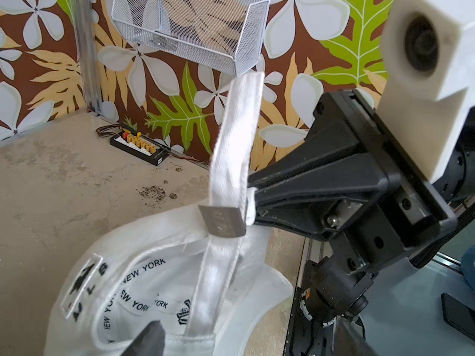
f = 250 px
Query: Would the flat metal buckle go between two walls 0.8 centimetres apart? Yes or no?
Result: No.
